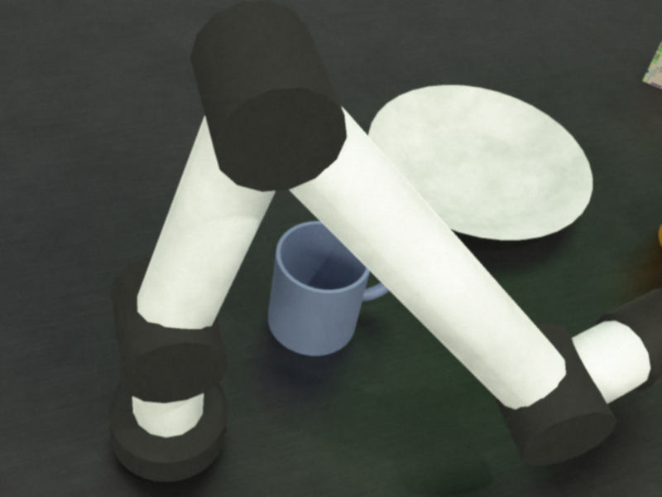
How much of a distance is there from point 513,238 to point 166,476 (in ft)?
1.211

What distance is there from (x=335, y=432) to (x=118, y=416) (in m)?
0.159

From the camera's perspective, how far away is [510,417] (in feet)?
1.734

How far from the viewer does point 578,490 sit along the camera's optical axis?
2.053 feet

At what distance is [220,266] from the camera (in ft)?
1.492

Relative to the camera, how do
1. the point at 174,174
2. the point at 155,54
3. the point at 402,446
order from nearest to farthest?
1. the point at 402,446
2. the point at 174,174
3. the point at 155,54

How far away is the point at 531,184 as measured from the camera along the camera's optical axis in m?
0.845

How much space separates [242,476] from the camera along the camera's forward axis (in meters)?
0.598

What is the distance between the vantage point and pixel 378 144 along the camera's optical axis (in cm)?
82.9

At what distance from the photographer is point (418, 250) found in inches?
17.39

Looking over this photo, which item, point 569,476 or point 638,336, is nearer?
point 638,336

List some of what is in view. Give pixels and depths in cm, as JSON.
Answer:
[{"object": "plate", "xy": [485, 161], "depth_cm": 85.9}]

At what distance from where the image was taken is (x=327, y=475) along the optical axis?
0.607m

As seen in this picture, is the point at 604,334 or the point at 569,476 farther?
the point at 569,476

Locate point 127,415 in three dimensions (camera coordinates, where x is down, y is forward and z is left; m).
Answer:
(0.114, 0.578, 0.139)

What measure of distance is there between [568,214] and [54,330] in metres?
0.468

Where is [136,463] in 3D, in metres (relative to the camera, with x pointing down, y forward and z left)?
(0.145, 0.571, 0.131)

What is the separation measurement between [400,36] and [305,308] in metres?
0.480
